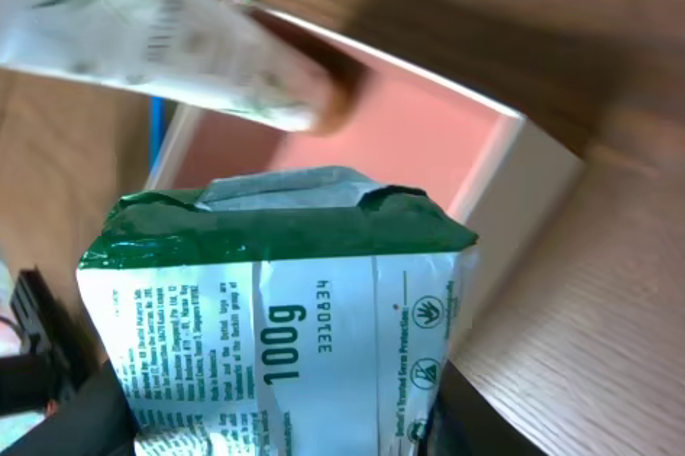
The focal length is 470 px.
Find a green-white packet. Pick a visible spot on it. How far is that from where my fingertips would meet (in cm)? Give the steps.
Where the fingertips would meet: pixel (281, 365), depth ≈ 9.5 cm
Green-white packet: pixel (272, 281), depth ≈ 6.4 cm
Forward = object depth − fingertip depth = 6.4 − 9.5 = -3.1 cm
Right of the fingertips ≈ -0.1 cm
Down from the fingertips ≈ -2.3 cm
Distance = √(forward² + right² + down²) = √((-3.1)² + (-0.1)² + (-2.3)²) = 3.9 cm
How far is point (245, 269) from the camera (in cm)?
6.3
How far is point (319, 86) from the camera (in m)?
0.290
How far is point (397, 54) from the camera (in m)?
0.303
